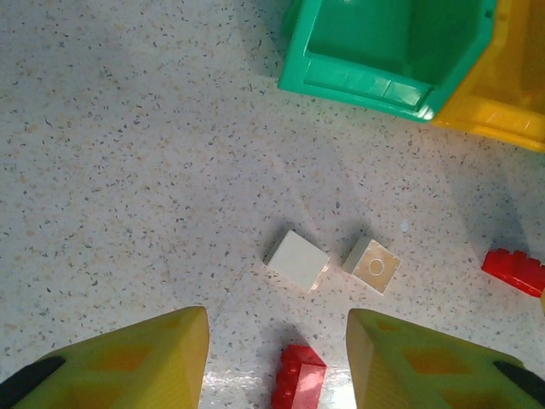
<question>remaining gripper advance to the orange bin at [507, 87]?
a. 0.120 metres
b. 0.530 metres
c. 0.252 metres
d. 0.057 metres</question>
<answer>c</answer>
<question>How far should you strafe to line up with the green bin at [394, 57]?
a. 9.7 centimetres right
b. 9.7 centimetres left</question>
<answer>a</answer>
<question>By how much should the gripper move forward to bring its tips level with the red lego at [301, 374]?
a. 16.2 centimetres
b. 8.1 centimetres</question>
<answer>b</answer>
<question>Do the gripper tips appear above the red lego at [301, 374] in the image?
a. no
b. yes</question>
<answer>b</answer>
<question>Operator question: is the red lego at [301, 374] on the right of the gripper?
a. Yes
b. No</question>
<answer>a</answer>
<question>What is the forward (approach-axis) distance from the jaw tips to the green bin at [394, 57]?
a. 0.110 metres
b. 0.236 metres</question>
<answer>b</answer>
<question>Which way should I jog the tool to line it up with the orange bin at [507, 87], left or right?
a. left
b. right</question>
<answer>b</answer>
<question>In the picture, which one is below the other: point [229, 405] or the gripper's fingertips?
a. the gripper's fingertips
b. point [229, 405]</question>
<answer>b</answer>
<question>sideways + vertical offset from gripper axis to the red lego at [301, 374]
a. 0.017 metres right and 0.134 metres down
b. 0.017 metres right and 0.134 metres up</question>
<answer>a</answer>
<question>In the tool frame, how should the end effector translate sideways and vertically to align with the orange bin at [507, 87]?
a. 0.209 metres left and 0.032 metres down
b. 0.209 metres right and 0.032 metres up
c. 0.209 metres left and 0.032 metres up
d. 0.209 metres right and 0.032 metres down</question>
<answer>b</answer>
